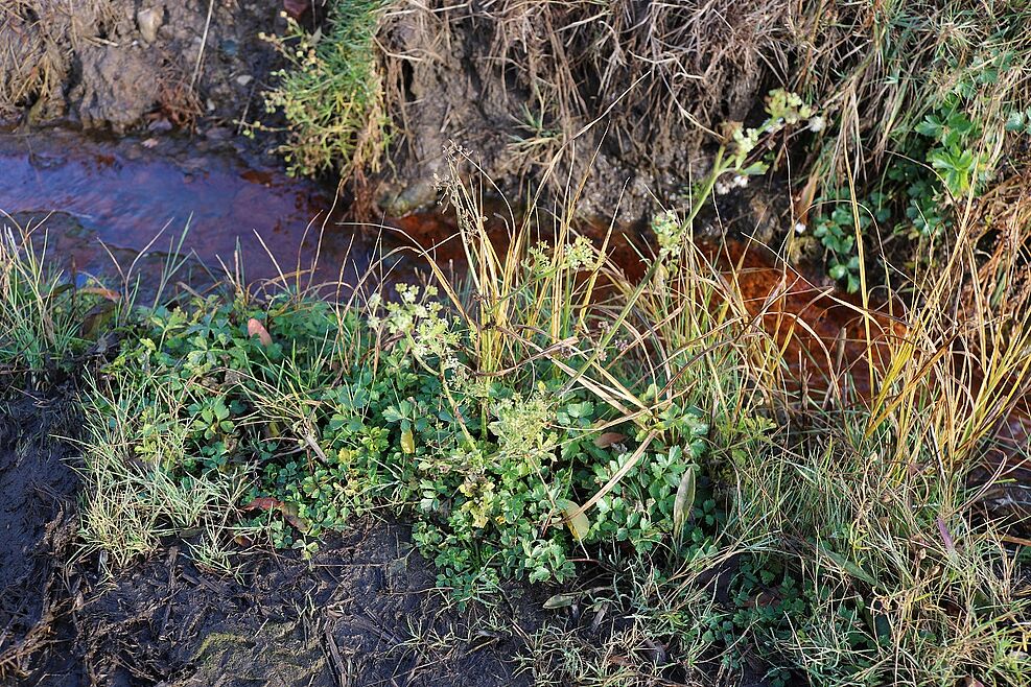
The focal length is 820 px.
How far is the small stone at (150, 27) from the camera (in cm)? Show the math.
Edge pixels: (150, 7), (150, 43)
Physical size ≈ 20.2 cm
Apparent size = 43 - 7 = 36 px
Distance = focal length × physical size / apparent size = 820 × 20.2 / 36 = 460.1 cm
